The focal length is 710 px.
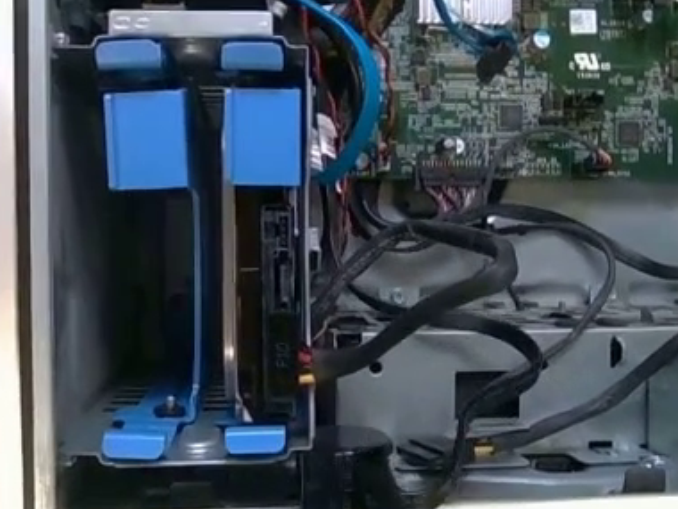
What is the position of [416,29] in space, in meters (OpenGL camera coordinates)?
(0.036, 0.104, -0.333)

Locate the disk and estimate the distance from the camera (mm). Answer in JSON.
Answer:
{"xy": [272, 272], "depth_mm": 196}

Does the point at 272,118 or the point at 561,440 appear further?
the point at 561,440

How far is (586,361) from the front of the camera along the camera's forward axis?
0.27 m

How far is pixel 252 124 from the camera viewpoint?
0.623 ft

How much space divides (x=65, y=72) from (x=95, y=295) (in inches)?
3.30

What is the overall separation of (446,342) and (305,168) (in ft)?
0.32

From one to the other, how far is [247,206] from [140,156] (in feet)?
0.10

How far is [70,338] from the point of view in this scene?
208 mm

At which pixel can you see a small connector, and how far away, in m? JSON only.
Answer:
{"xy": [305, 363], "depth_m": 0.191}

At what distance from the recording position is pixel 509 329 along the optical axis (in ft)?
0.84

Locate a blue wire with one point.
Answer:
(366,72)

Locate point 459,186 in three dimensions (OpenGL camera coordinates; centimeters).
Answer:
(5.5, 3.1, -33.3)

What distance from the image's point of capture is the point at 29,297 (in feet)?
0.57

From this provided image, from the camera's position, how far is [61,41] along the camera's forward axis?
185 mm

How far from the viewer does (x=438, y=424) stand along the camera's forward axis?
255 mm

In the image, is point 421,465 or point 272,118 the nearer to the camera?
point 272,118

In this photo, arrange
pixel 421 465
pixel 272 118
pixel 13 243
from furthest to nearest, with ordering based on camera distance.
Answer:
pixel 13 243 > pixel 421 465 > pixel 272 118

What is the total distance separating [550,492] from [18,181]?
0.27 metres

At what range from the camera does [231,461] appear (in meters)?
0.19
